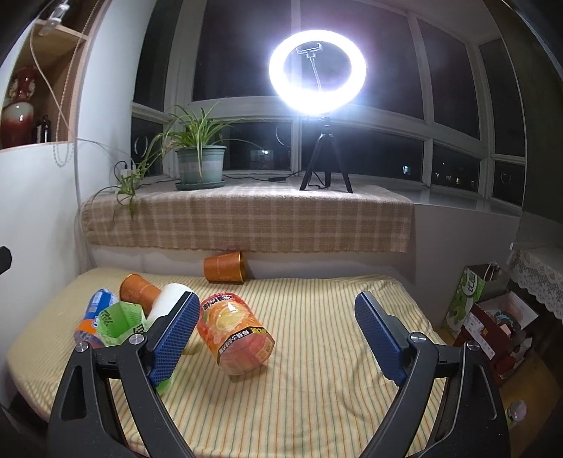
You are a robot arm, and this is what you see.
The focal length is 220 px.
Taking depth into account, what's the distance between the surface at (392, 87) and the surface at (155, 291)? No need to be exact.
61 inches

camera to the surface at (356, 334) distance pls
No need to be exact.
12 inches

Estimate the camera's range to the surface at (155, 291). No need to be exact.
13 inches

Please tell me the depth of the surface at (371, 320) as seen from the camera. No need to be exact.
3 inches

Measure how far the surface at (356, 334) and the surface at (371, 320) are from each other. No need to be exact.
10 inches

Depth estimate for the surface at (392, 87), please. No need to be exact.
39 inches

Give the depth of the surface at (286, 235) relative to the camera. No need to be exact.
19 inches

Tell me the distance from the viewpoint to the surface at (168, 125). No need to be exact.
39 inches

